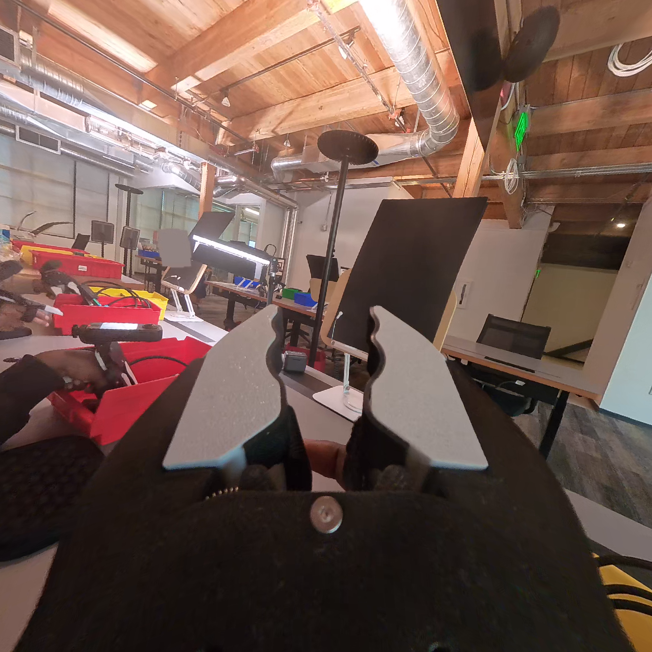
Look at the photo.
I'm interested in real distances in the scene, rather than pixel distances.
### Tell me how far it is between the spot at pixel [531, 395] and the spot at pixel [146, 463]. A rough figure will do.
They're about 190 cm apart.

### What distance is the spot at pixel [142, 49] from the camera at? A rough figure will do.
Roughly 355 cm from the viewpoint.

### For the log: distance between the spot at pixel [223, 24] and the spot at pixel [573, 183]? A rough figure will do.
That's roughly 582 cm.

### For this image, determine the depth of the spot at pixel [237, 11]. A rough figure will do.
269 cm, roughly.

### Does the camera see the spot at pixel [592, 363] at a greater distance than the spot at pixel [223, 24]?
Yep

